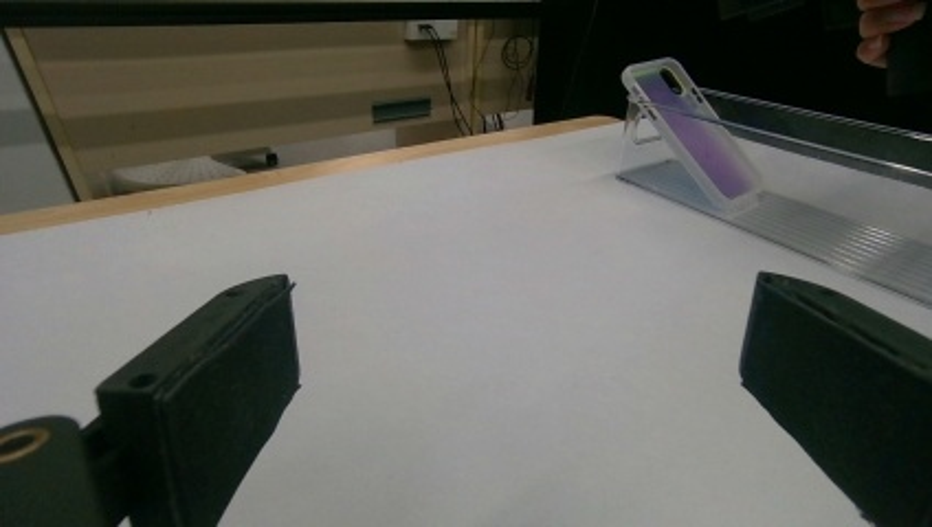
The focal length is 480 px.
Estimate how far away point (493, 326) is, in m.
0.250
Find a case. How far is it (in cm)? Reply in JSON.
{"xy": [840, 207], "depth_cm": 39.1}
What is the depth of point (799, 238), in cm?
34.3
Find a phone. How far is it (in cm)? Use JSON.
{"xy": [664, 93], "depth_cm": 41.4}
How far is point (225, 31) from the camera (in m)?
1.182
